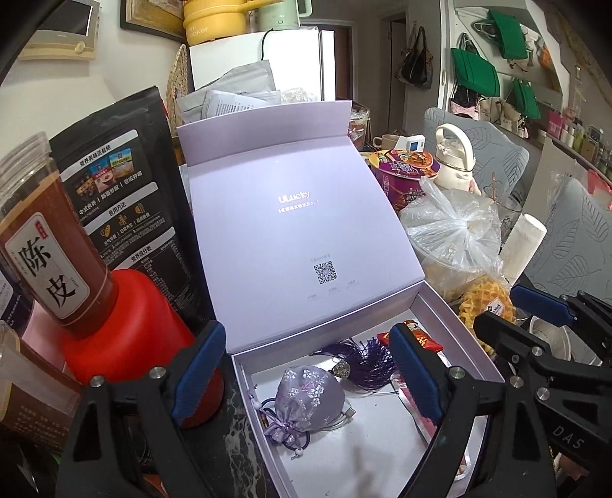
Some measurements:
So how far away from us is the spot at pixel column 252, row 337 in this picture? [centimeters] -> about 19.7 centimeters
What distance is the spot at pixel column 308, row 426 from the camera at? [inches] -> about 6.1 inches
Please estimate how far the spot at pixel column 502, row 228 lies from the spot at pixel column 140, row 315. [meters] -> about 0.512 meters
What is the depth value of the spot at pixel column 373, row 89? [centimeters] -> about 244.3 centimeters
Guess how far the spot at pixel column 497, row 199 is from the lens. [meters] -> about 0.328 meters
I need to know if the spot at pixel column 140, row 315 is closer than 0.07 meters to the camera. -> no
